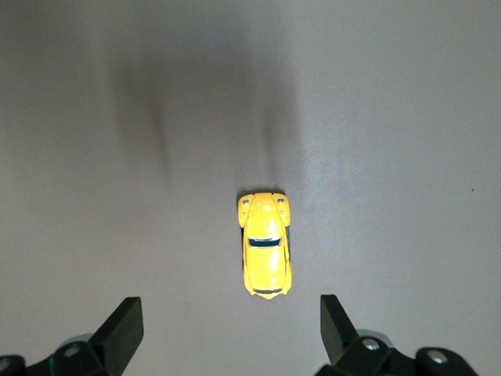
Q: How far should the jaws open to grab the yellow beetle car?
A: 0.038 metres.
Q: In the real world, how long is the yellow beetle car?
A: 0.090 metres.
